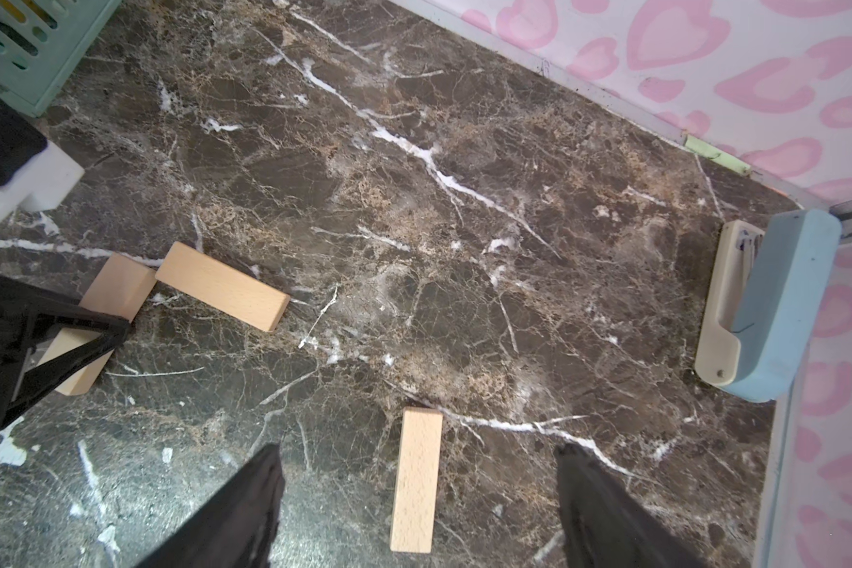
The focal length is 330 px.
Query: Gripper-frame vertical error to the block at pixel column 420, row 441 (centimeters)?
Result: down: 12.3
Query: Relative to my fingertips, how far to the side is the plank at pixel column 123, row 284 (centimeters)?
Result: left: 21.1
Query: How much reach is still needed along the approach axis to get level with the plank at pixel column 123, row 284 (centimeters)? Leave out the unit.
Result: 14.0
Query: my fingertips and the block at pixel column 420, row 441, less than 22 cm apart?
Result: yes
